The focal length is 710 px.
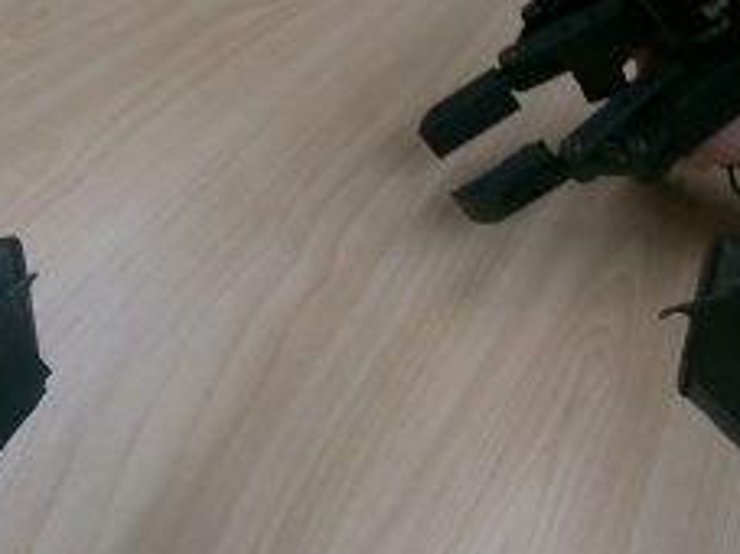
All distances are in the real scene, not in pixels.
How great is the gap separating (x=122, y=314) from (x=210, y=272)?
38 mm

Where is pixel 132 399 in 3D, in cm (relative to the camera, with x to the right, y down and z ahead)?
(-8.1, 4.1, 23.4)

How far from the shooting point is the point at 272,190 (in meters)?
0.305

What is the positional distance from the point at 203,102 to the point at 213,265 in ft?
0.305

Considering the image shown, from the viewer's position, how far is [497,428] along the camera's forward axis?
27.1cm

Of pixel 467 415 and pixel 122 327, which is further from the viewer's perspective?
pixel 467 415

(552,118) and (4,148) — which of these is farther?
(552,118)

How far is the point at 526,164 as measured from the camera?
0.268 m

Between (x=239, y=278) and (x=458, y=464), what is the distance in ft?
0.352

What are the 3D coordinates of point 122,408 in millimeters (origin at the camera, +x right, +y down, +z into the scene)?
(-83, 44, 231)

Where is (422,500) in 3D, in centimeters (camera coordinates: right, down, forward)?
(1.7, 7.7, 24.6)

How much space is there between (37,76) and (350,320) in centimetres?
17.8

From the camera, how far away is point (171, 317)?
25.6 centimetres

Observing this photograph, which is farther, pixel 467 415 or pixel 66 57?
pixel 66 57

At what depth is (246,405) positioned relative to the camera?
246 millimetres

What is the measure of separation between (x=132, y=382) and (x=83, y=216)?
0.075 m

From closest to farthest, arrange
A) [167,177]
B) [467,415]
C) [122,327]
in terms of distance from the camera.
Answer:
[122,327] < [467,415] < [167,177]

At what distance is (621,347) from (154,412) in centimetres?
19.5

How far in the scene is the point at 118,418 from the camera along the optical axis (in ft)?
0.750

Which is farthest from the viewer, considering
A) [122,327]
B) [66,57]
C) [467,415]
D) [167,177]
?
[66,57]

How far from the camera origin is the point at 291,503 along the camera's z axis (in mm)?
231

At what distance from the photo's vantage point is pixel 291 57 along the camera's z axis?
0.361 metres

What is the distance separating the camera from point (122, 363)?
9.47 inches
